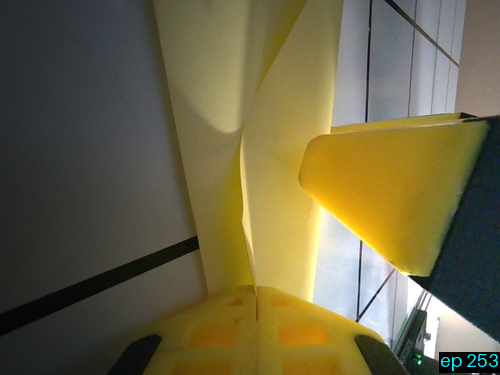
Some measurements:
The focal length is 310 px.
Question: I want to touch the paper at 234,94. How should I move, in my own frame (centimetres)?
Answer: Left by 0.5 centimeters, then up by 5.8 centimeters, then forward by 1.9 centimeters.

